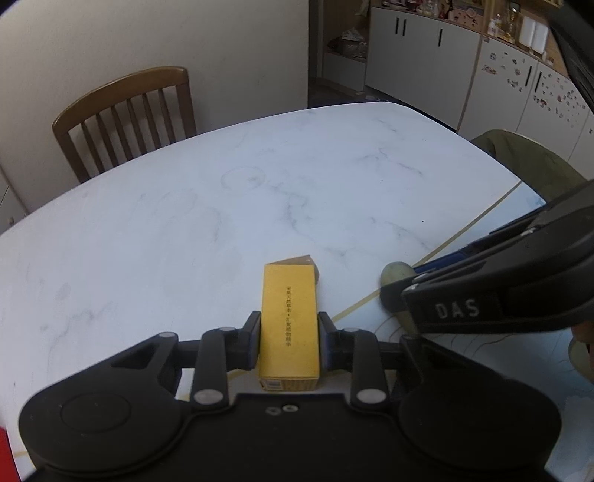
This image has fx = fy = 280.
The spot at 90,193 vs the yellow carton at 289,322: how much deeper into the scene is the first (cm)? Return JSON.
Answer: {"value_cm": 12.9}
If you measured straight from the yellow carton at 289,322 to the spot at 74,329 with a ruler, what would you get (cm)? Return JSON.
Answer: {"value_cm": 17.4}
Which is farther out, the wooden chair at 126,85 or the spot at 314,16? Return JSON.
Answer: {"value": "spot at 314,16"}
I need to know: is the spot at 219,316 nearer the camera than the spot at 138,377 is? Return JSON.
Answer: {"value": false}
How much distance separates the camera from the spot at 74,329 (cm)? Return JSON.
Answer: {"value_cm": 16.3}
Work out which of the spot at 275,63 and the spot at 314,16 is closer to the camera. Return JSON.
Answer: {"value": "spot at 275,63"}
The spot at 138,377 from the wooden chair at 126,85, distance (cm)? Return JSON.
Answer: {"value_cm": 86.2}
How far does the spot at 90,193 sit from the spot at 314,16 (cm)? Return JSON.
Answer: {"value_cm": 287.4}
